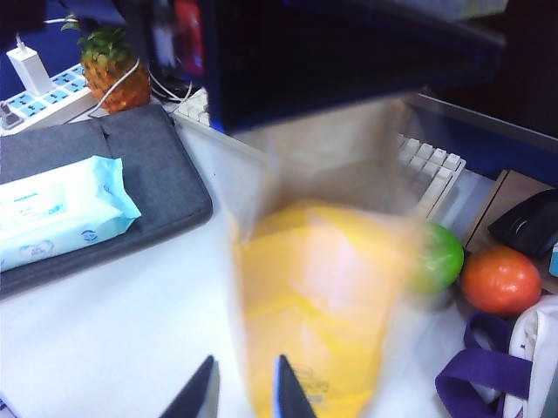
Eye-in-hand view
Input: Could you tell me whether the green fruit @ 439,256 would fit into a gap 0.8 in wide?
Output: Nope
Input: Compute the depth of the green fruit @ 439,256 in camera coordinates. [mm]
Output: ~429 mm
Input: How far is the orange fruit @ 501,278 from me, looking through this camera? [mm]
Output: ~402 mm
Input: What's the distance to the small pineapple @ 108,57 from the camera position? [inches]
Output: ~24.3 in
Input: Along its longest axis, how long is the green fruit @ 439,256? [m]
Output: ~0.072 m
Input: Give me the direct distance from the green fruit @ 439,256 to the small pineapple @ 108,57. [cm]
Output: ~55.7 cm
